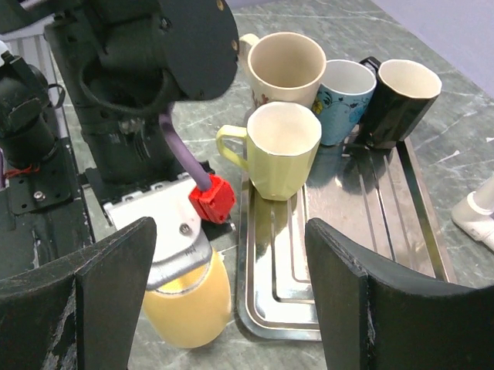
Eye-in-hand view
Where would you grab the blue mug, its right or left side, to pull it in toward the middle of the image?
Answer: left
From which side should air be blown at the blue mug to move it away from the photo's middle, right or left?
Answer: left
